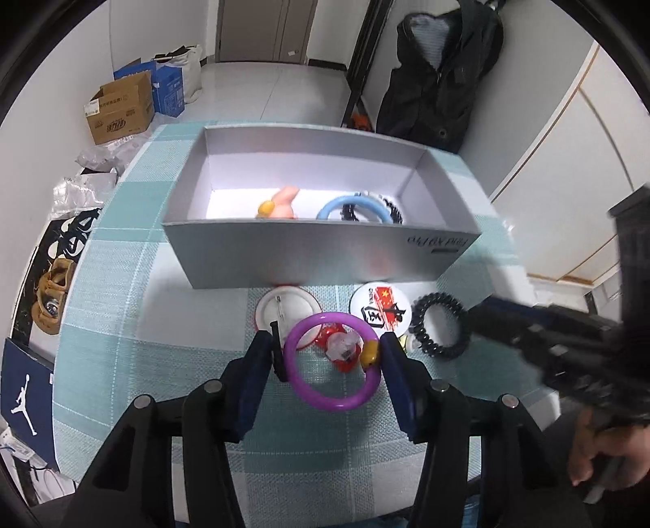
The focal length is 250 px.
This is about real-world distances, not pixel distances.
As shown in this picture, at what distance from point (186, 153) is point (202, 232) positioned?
0.577ft

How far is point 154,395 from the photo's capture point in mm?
107

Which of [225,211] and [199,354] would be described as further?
[225,211]

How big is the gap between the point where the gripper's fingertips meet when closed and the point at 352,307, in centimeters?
3.7

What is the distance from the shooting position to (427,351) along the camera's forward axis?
15.5cm

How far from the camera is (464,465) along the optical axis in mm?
41

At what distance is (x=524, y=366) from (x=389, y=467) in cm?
15.3

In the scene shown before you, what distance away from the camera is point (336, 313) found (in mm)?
123

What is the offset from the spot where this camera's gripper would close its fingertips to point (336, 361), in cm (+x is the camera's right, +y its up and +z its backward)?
(0.7, -1.4, -0.9)

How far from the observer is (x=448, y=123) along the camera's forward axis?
0.381m

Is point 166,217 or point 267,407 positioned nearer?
point 166,217

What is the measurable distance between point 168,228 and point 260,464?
5.00 inches

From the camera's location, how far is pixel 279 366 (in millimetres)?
106

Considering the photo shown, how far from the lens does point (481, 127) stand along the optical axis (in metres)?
0.377

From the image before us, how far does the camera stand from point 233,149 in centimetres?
16.0

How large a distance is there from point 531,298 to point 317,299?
235mm

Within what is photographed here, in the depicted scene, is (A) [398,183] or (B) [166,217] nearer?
(B) [166,217]

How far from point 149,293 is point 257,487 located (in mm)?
136

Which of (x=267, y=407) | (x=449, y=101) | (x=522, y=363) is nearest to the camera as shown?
(x=267, y=407)

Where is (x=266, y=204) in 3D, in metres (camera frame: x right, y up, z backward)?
(-0.040, 0.049, -0.163)

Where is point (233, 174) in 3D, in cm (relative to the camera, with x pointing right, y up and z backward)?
(-7.3, 8.2, -17.9)

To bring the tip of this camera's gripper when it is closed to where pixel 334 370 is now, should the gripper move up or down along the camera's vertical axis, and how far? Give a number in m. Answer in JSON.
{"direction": "down", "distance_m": 0.020}

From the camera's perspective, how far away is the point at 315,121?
1078mm

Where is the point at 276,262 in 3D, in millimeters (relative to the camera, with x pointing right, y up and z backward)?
(-26, 7, -133)

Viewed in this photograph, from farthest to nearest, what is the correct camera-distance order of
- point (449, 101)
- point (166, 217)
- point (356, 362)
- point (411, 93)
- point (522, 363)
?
1. point (411, 93)
2. point (449, 101)
3. point (522, 363)
4. point (356, 362)
5. point (166, 217)

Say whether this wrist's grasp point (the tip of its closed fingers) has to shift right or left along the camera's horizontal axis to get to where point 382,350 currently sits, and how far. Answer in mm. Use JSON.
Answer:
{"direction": "right", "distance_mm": 26}
